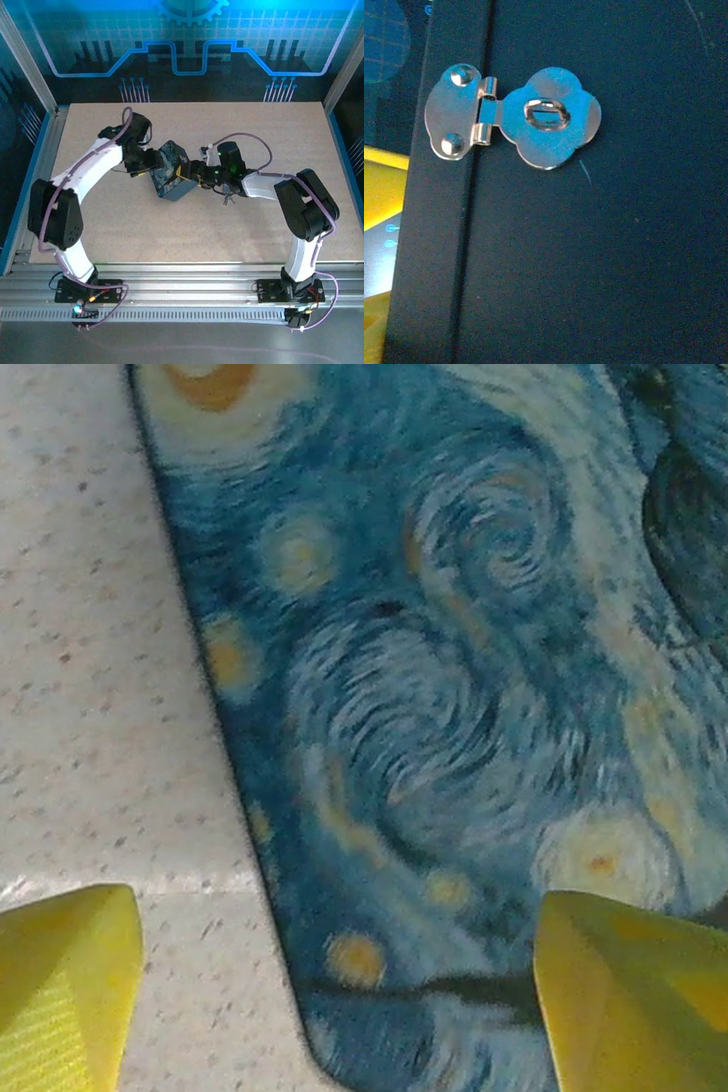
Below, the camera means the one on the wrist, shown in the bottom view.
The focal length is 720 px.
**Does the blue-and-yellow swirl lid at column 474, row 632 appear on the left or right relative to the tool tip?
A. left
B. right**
B

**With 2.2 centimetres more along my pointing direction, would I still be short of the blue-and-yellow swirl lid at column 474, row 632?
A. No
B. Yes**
B

